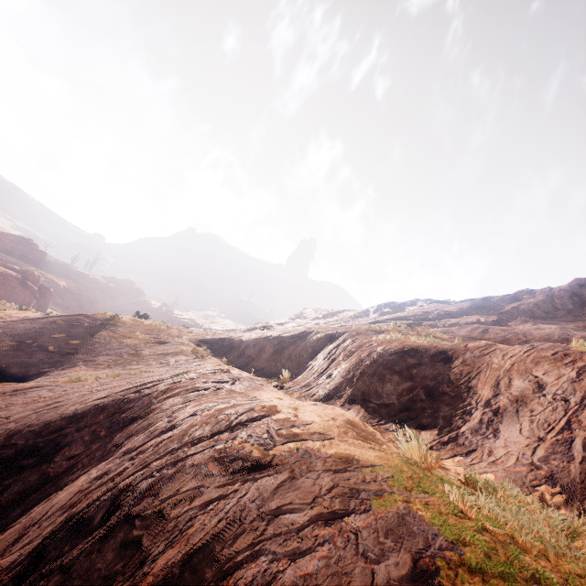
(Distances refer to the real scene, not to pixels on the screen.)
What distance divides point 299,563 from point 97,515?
205 centimetres

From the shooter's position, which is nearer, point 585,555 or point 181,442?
point 585,555

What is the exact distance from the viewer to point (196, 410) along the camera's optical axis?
157 inches

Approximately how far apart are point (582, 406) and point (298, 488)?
5.06 meters

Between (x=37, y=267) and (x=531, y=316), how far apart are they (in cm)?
8008

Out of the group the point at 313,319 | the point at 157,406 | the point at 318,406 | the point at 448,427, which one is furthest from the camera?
the point at 313,319

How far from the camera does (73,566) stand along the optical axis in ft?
7.38

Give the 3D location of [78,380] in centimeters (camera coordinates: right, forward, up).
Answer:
(-667, 910, -272)

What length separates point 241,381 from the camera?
5.61 metres

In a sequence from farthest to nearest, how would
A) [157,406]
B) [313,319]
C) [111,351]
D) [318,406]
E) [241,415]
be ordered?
[313,319] → [111,351] → [157,406] → [318,406] → [241,415]

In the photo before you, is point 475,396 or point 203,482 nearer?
point 203,482

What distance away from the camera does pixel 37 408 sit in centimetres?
607

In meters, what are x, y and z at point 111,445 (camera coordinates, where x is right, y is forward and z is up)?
(-2.61, 4.21, -2.19)

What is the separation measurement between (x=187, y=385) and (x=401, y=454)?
12.7 feet

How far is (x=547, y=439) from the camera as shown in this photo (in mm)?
4387

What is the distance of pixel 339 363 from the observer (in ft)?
32.3

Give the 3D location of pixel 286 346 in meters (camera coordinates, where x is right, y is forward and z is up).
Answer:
(-0.37, 15.78, -2.89)

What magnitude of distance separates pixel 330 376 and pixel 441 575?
7.50 metres

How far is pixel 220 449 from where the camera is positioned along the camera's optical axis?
2891 millimetres

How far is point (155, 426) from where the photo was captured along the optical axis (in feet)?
13.3

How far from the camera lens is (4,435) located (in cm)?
513

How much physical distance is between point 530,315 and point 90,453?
27.2 meters

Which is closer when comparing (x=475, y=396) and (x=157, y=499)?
(x=157, y=499)
